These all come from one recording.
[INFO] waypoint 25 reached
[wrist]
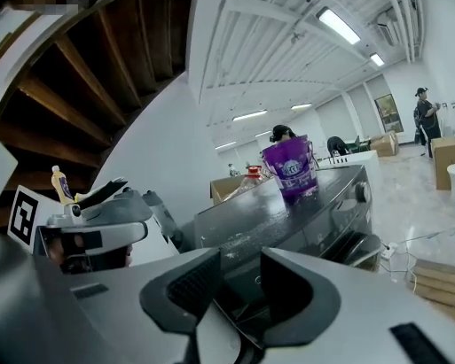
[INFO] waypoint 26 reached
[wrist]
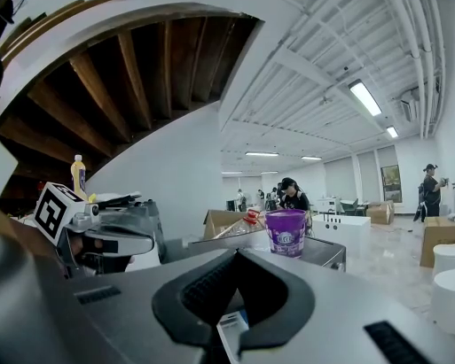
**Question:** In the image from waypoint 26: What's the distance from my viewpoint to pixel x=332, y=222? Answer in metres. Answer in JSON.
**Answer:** {"value_m": 2.40}

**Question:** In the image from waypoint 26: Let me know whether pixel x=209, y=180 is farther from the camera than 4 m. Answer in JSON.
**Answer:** {"value": false}

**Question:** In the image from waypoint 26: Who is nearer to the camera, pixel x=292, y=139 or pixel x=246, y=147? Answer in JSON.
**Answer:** {"value": "pixel x=292, y=139"}

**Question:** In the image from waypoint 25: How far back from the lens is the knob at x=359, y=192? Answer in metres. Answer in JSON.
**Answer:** {"value_m": 0.29}

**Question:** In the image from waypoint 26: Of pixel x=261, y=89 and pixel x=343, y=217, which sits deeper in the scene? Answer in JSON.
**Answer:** {"value": "pixel x=343, y=217"}

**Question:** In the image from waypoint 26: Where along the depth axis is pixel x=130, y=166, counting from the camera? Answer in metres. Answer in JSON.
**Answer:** {"value_m": 1.42}

